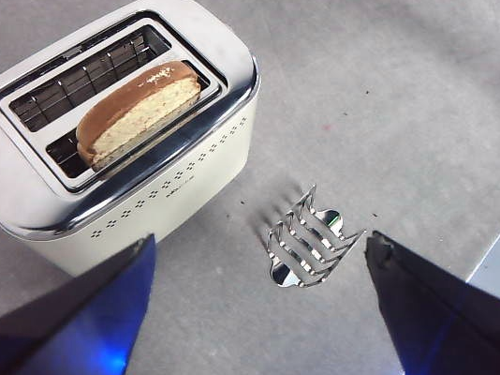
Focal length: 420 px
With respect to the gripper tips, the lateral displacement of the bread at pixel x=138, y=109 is 9.0 cm to the left.
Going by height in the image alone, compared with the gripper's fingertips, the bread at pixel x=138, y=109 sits higher.
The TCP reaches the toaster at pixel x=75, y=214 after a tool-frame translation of 13.8 cm to the left, 7.6 cm down and 16.7 cm forward.
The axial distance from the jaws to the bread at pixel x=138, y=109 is 18.8 cm.
